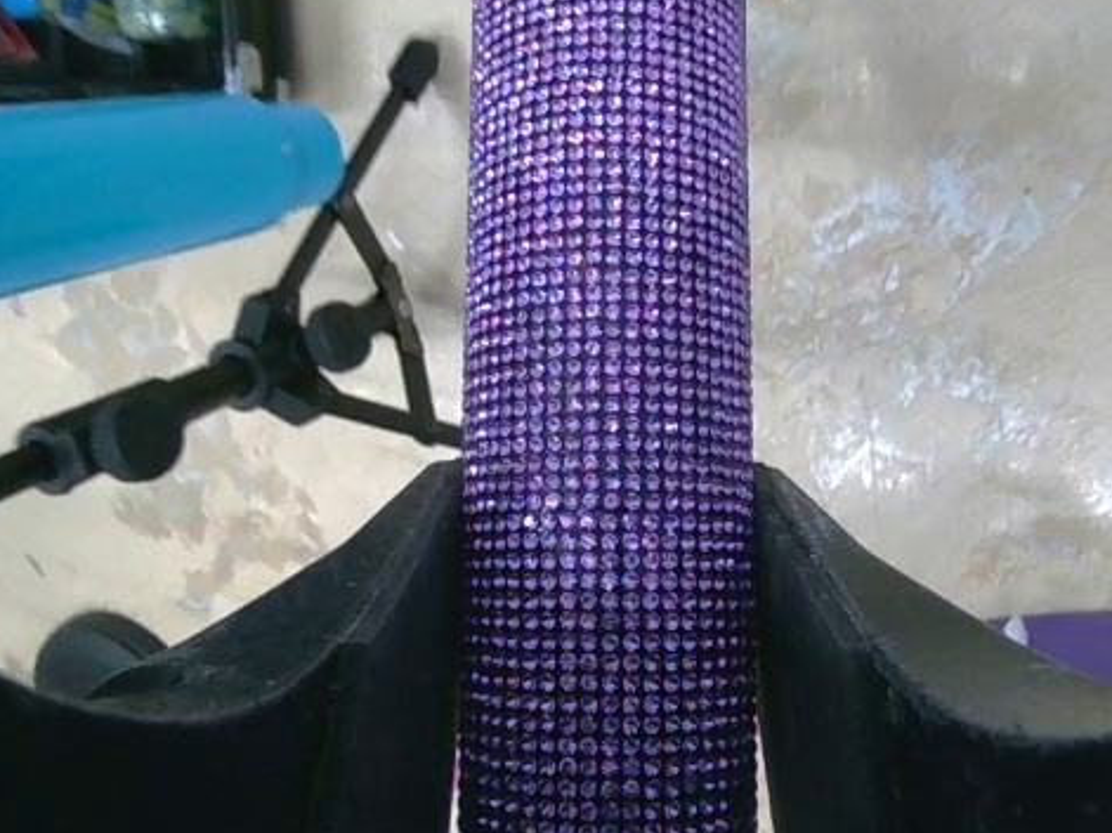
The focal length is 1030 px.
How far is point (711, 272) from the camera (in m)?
0.127
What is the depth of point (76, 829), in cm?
3.5
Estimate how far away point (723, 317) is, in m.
0.127
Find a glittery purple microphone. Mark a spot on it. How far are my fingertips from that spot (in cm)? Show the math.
Where the fingertips would meet: at (607, 542), depth ≈ 14.8 cm
Glittery purple microphone: at (605, 359), depth ≈ 12.0 cm
Forward = object depth - fingertip depth = 12.0 - 14.8 = -2.8 cm
Right of the fingertips ≈ 0.0 cm
Down from the fingertips ≈ -2.6 cm
Distance = √(forward² + right² + down²) = √((-2.8)² + 0.0² + (-2.6)²) = 3.8 cm
